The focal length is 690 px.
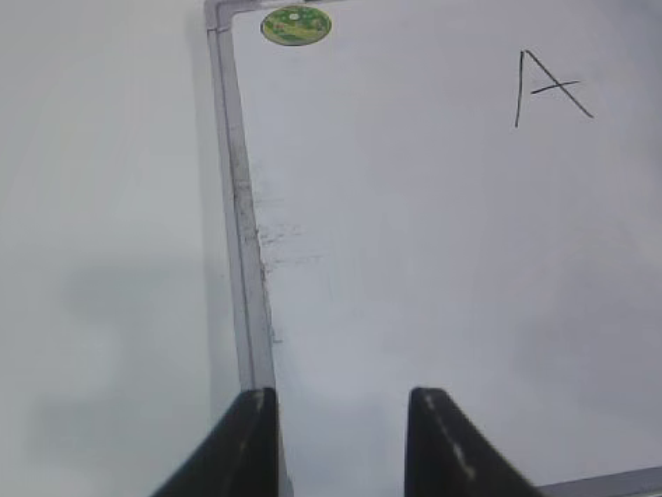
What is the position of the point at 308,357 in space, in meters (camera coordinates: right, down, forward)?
(-0.012, 0.058, 0.362)

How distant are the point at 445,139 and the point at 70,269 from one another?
0.25 metres

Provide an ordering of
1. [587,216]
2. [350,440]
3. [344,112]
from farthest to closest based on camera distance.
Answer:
[344,112]
[587,216]
[350,440]

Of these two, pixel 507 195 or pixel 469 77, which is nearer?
pixel 507 195

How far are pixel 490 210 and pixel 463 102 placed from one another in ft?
0.34

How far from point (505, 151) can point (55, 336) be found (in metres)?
0.30

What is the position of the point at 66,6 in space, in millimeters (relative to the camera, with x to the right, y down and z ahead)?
(-226, -207, 595)

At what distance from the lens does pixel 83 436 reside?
345 millimetres

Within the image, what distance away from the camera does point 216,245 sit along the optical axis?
42.3 centimetres

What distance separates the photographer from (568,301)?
14.95 inches

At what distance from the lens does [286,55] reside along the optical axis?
53.0 cm

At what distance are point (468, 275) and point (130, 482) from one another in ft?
0.69

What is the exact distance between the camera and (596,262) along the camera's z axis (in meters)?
0.40

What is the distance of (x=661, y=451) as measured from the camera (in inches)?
12.80

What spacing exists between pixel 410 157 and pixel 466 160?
37mm

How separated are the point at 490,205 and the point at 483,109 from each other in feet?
0.30

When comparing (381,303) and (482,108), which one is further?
(482,108)

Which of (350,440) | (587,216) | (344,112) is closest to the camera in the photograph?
(350,440)

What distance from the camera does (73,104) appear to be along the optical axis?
511mm

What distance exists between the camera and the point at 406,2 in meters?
0.57

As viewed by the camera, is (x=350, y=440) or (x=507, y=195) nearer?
(x=350, y=440)

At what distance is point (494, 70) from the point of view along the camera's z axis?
510 millimetres

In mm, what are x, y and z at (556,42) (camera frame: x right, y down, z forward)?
(171, -156, 529)
